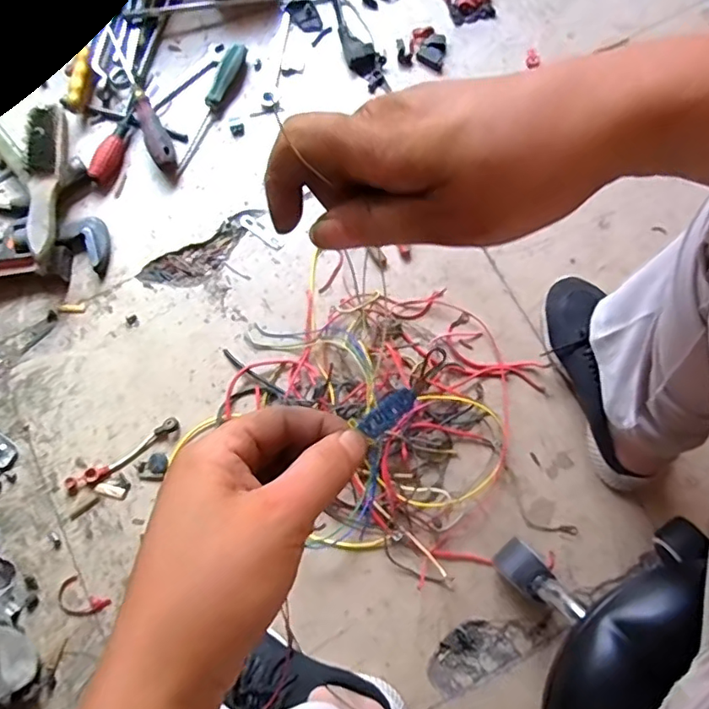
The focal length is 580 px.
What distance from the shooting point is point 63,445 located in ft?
2.224

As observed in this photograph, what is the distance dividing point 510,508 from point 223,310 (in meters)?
0.414

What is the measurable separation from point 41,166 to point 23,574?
48.2 centimetres

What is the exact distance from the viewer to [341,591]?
0.636 m

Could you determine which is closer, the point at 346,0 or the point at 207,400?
the point at 207,400

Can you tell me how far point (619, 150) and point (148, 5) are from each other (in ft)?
2.676

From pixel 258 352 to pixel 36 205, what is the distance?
0.315 meters

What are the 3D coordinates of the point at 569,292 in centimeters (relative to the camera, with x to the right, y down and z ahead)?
(25.2, -7.3, 67.7)

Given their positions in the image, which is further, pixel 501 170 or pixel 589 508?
pixel 589 508

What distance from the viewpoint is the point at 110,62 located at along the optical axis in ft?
2.542

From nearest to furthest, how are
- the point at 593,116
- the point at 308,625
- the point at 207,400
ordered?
1. the point at 593,116
2. the point at 308,625
3. the point at 207,400

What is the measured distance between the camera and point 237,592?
19.8cm

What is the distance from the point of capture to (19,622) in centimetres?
62.8

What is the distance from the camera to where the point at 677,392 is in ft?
1.527

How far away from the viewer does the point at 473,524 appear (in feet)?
2.153

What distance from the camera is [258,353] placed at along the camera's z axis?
2.296ft

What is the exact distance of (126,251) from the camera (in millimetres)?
732

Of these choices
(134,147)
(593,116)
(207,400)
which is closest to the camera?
(593,116)

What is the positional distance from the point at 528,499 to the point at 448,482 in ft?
0.297

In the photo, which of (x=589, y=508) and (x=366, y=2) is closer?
(x=589, y=508)

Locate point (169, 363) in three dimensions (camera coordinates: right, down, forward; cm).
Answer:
(-22.4, 1.1, 70.0)

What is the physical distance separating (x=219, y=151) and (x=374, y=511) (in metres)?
0.501

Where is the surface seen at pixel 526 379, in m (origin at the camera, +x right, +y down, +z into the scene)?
(0.203, 0.029, 0.683)
